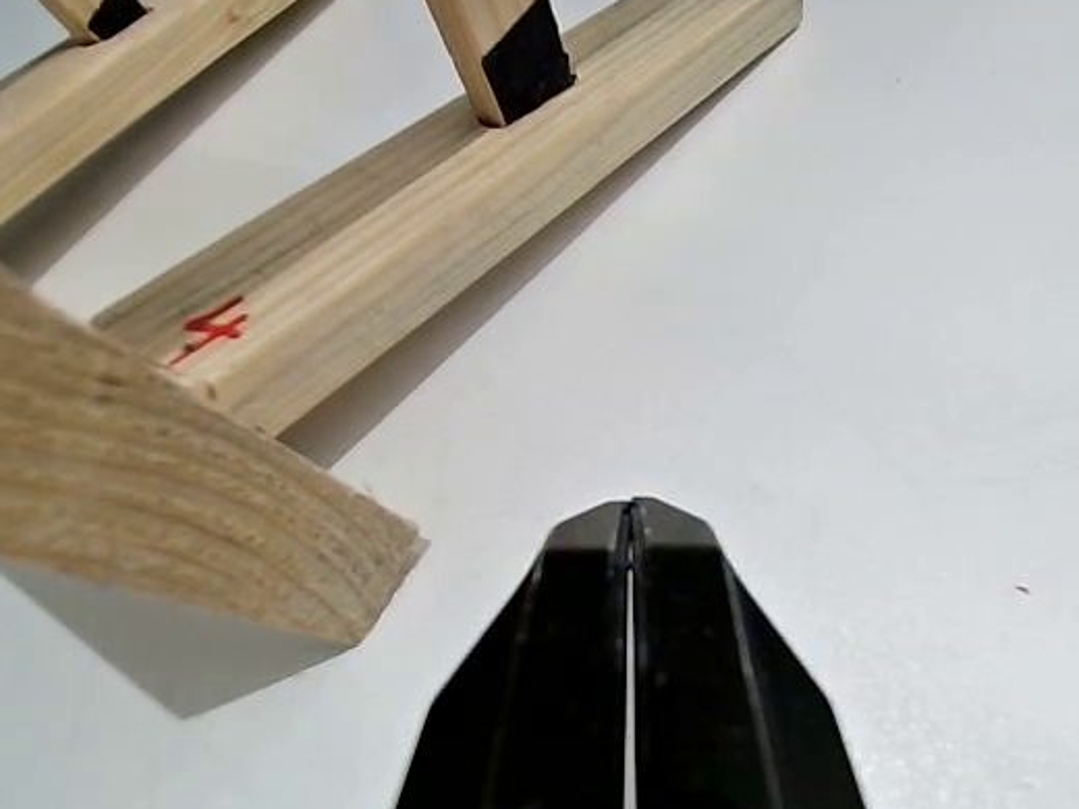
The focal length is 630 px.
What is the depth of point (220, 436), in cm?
8.9
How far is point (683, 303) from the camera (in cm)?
14.8
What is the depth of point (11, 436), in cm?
7.0
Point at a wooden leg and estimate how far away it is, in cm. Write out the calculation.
Pixel: (106, 480)
Opposite edges: (83, 578), (194, 400)
Apparent size = sqrt((194 - 83)^2 + (578 - 400)^2) = 210 px
Real size ≈ 2.6 cm
Distance from the camera = focal length * real size / apparent size = 630 * 2.6 / 210 = 7.8 cm
